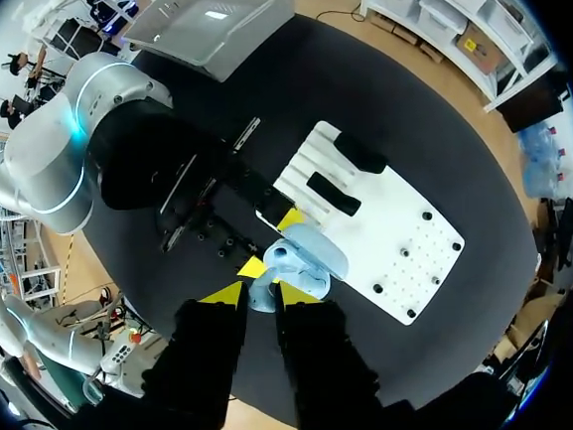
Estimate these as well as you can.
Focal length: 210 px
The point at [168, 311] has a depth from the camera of 30.6 cm.
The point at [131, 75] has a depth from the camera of 12.8 cm.
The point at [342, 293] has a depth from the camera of 27.2 cm.
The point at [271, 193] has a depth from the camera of 14.2 cm.
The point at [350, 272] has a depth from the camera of 26.5 cm.
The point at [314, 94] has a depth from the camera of 27.0 cm.
